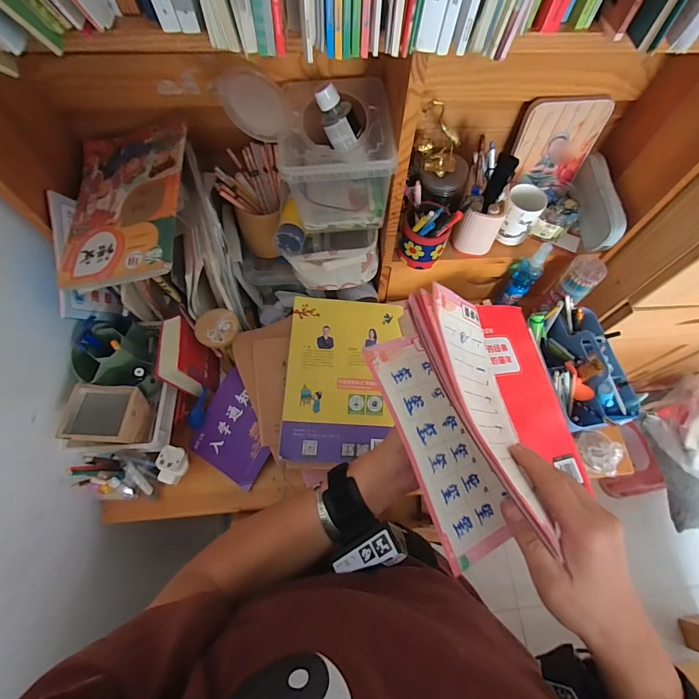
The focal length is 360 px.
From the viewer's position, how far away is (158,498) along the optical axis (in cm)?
64.4

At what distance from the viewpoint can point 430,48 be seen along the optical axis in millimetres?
342

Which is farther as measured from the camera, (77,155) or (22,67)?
(77,155)

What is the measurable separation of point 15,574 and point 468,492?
611mm

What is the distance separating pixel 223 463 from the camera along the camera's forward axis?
668mm

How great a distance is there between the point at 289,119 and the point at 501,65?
327 mm

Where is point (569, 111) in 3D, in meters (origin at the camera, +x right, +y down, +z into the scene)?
(0.366, -0.394, 0.601)

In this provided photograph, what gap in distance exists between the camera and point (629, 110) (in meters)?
0.620

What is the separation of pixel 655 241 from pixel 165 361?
860 millimetres

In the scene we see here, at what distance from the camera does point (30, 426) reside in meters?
0.533

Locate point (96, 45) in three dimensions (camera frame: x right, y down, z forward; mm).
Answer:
(-237, -285, 356)

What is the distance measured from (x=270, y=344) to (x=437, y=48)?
19.53 inches

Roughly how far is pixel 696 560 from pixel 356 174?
5.734ft

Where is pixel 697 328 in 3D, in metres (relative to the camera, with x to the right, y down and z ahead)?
(0.790, -0.046, 0.802)

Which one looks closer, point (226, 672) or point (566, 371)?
point (226, 672)

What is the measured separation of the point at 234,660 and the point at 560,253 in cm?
79.3

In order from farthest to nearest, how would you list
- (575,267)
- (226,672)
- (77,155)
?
(575,267)
(77,155)
(226,672)

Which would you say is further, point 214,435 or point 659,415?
point 659,415

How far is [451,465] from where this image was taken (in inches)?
12.89

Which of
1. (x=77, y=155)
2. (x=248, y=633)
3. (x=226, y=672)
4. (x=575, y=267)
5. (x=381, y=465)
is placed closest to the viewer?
(x=226, y=672)

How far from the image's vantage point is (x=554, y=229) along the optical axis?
26.89 inches

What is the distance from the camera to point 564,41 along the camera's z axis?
52.0 cm

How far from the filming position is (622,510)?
52.64 inches
